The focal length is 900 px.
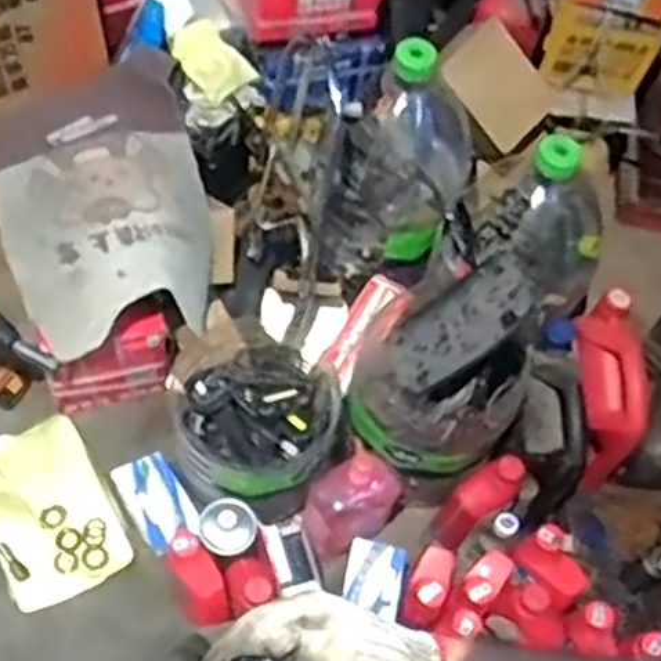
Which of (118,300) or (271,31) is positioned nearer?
(118,300)

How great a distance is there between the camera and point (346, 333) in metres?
1.64

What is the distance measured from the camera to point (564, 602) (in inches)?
50.92

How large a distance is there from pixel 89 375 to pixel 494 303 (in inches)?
27.19

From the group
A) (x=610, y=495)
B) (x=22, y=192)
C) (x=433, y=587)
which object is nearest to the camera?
(x=433, y=587)

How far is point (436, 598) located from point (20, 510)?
73.1 centimetres

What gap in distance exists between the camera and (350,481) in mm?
1338

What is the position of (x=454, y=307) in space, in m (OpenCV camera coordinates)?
(0.174, -0.027, 1.320)

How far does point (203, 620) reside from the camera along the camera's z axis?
1416mm

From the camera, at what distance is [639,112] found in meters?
2.02

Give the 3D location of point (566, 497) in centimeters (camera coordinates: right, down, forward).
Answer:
(37.7, 27.1, 145.6)

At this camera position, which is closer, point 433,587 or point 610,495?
point 433,587

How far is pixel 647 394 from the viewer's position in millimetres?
1486

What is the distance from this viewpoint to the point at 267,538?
1305mm

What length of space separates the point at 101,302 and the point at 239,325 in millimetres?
259

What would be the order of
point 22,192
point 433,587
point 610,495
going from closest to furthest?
point 433,587 < point 22,192 < point 610,495

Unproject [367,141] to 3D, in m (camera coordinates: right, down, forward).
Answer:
(0.059, -0.322, 1.656)

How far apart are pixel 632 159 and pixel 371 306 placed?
2.463ft

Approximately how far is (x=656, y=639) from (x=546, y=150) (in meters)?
0.71

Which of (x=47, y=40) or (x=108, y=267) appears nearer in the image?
(x=108, y=267)

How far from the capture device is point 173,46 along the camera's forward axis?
1634 millimetres

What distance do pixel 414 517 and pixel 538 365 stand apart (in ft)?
1.28

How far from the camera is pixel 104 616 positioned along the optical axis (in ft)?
4.44
